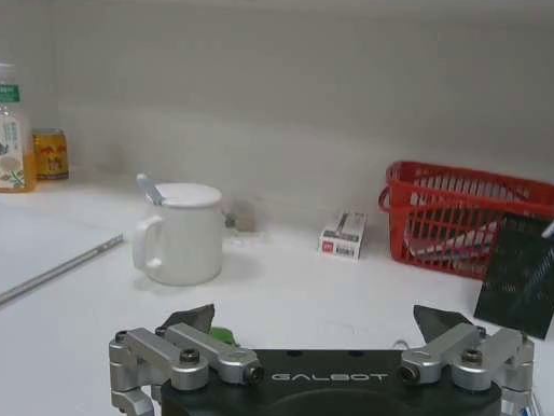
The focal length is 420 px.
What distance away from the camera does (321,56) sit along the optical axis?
69.3 centimetres

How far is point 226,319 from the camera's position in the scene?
0.414 metres

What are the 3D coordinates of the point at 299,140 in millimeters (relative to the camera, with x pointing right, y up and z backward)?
(39, 118, -745)

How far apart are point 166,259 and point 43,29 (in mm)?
652

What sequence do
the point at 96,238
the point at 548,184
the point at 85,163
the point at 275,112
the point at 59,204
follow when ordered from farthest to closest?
the point at 85,163, the point at 275,112, the point at 59,204, the point at 548,184, the point at 96,238

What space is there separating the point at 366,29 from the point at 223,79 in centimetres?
26.3

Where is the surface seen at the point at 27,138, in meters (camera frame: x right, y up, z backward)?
(-0.407, 0.113, -0.704)

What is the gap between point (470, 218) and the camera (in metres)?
0.512

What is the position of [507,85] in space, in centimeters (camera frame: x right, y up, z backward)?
(34.2, 18.2, -61.3)

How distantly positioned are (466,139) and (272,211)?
337mm

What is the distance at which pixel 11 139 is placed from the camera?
0.685 m

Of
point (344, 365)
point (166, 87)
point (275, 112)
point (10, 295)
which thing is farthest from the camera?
point (166, 87)

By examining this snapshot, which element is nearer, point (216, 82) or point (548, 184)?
point (548, 184)

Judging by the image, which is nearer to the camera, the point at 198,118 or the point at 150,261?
the point at 150,261

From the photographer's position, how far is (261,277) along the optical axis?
0.503 meters

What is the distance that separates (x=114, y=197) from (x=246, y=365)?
0.681 meters

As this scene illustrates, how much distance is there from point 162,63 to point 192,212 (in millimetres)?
461

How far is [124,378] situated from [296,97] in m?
0.624

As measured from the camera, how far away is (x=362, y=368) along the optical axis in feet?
0.419

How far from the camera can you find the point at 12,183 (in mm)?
706

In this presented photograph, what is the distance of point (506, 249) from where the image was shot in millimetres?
417

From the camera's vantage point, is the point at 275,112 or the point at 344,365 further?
the point at 275,112

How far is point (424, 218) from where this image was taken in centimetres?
53.3
